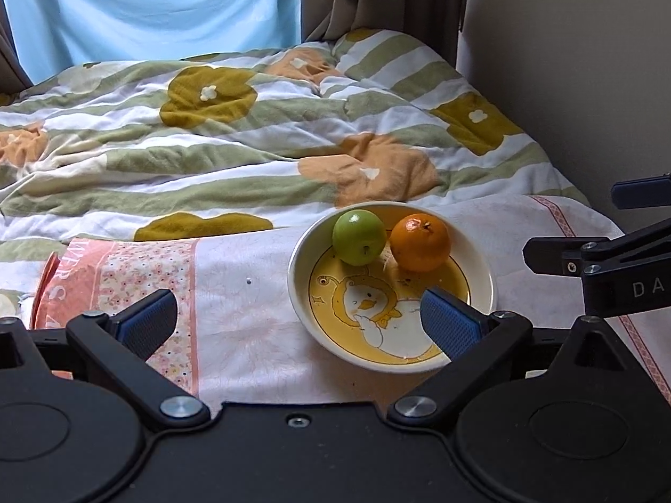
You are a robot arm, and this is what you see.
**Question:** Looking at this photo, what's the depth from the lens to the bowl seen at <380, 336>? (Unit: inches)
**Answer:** 13.3 inches

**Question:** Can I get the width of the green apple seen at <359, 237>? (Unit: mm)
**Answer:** 52 millimeters

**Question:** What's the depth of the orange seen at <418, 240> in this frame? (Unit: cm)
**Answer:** 36.4 centimeters

